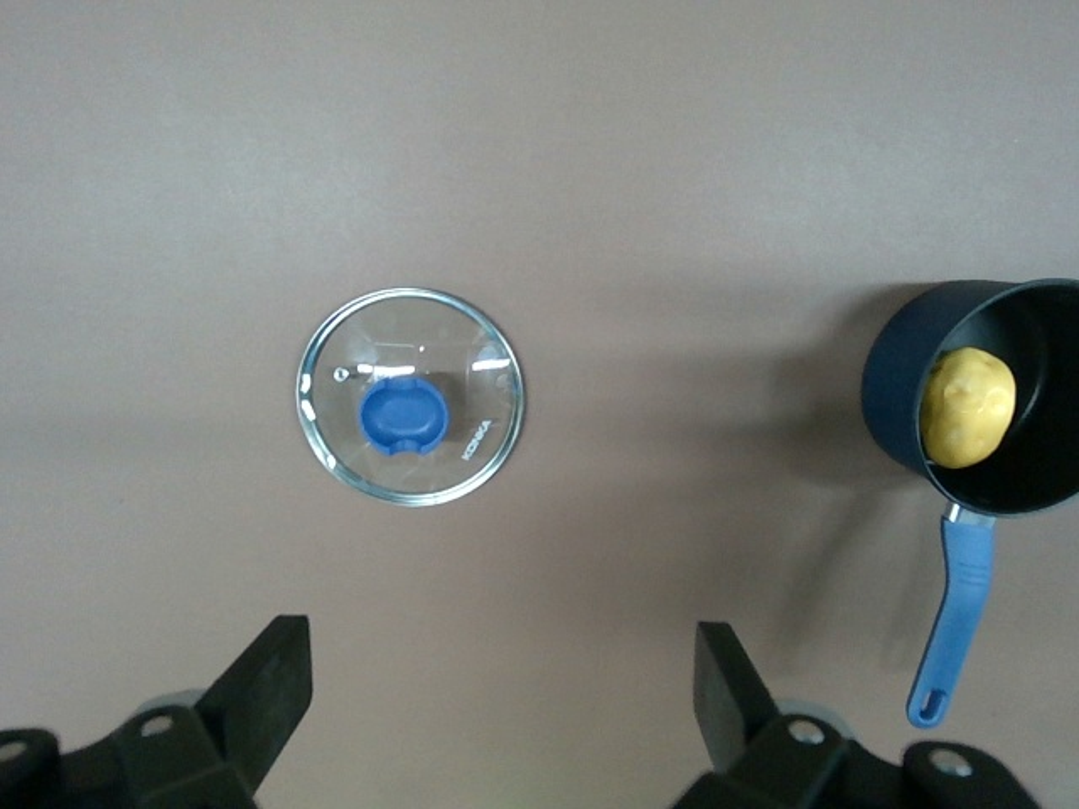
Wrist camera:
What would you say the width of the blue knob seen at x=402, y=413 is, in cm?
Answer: 6.4 cm
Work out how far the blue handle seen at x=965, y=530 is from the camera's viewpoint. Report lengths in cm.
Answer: 47.7 cm
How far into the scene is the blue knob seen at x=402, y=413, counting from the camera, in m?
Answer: 0.459 m
